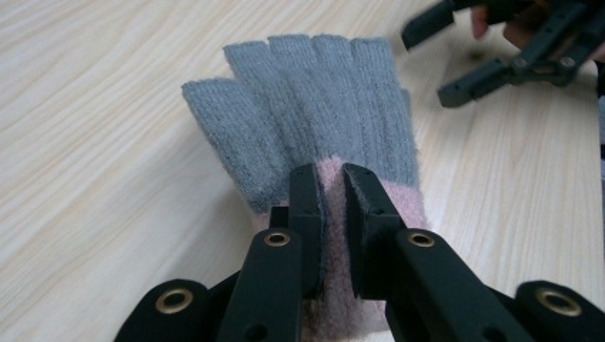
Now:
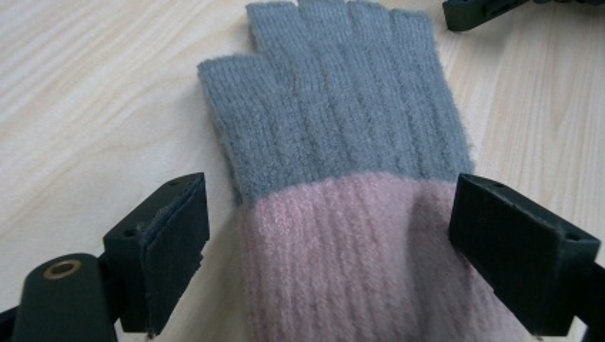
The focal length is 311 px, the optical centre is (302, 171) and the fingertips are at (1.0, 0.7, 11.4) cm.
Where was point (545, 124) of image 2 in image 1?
[505, 163]
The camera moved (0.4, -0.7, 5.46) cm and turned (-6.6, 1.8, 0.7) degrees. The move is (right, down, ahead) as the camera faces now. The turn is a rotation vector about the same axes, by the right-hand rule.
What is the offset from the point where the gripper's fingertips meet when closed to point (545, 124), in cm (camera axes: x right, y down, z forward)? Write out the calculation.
In image 1: (505, 163)
Lens distortion: small
Corrected for the turn = (505, 163) rotated by (6.6, -1.8, -0.7) degrees = (493, 125)
Parallax in x = 493 - 545 = -52 px
Pixels from centre = 493 - 302 = 191 px
Depth = (focal length * move right - pixels from centre * move ahead) / parallax = (311 * 0.4 - 191 * 5.46) / (-52) = (124.4 - 1042.86) / (-52) = -918.46 / (-52) = 17.7 cm
Right of the camera ~ 14.0 cm
Down from the camera ~ -2.7 cm
From the fingertips = (right, down, depth) - fingertips = (14.0, -2.7, 17.7) - (1.0, 0.7, 11.4) = (13.0, -3.4, 6.3) cm
Between the fingers? no
